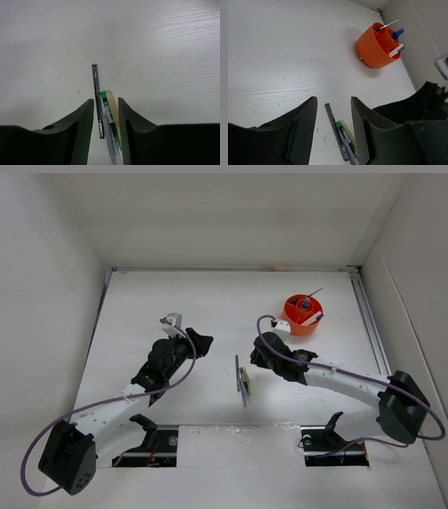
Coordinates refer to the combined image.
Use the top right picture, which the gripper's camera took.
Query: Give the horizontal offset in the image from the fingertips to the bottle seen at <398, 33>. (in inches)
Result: 7.7 inches right
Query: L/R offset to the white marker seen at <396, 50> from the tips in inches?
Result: 8.3 inches right
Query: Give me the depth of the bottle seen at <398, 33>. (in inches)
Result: 16.7 inches
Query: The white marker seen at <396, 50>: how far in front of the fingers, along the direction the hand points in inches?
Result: 12.2 inches
